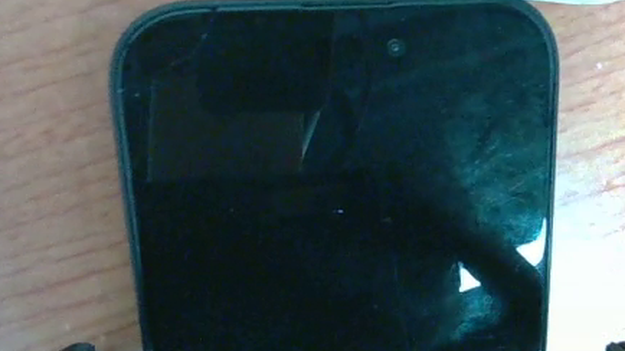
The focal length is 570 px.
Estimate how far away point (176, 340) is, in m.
0.089
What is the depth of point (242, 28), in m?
0.081
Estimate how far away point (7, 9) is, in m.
0.084
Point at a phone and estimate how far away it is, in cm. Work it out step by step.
Location: (337, 160)
Edge pixels: (133, 255), (547, 255)
Span in pixels = 547 - 133 = 414 px
True span ≈ 6.9 cm
Distance = focal length · true span / span in pixels = 570 · 6.9 / 414 = 9.5 cm
